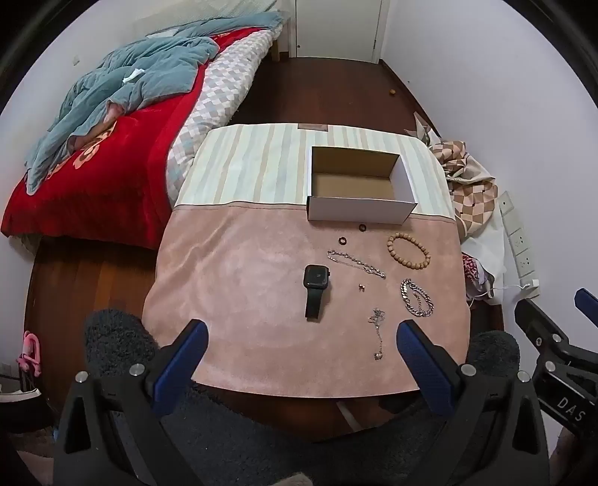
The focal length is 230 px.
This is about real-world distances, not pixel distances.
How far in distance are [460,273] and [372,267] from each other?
0.185m

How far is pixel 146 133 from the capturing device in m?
0.432

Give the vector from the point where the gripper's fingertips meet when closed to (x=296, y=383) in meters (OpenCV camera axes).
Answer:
(-0.006, 0.150, 0.158)

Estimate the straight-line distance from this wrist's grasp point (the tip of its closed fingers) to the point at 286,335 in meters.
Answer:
0.206

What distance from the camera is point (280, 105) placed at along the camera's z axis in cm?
125.3

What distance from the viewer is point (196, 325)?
98 mm

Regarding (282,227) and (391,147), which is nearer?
(282,227)

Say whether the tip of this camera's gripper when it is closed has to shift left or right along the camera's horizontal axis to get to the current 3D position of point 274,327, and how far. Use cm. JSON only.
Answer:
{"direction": "left", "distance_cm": 3.9}

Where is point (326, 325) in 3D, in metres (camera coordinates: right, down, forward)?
(0.037, 0.104, 0.324)

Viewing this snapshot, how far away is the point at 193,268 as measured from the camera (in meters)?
0.354

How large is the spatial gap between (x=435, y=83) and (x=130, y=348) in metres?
1.775

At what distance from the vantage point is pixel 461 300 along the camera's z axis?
1.100 ft

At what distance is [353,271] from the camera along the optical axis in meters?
0.357

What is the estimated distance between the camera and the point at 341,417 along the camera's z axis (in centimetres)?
61.8

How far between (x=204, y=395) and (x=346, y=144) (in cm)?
55.0

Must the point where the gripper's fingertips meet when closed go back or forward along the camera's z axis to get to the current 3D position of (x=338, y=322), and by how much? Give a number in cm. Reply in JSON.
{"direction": "forward", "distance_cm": 19.5}

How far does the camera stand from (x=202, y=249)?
36.8 centimetres

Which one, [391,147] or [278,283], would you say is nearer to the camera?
[278,283]

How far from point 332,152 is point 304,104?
1.164 metres

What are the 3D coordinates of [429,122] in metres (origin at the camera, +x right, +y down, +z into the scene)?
(0.841, -0.856, 1.144)

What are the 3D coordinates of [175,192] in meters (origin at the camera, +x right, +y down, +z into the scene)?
(-0.285, -0.139, 0.452)

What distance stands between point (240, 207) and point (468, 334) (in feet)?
1.576

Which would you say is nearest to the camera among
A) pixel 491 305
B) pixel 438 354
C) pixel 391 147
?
pixel 438 354

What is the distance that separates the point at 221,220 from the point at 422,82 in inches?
65.22

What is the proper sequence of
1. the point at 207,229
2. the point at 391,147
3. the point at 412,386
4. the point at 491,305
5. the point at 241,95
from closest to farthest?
1. the point at 412,386
2. the point at 207,229
3. the point at 391,147
4. the point at 241,95
5. the point at 491,305

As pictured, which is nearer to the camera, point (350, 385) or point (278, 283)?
point (350, 385)

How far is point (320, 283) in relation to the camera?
0.301 metres
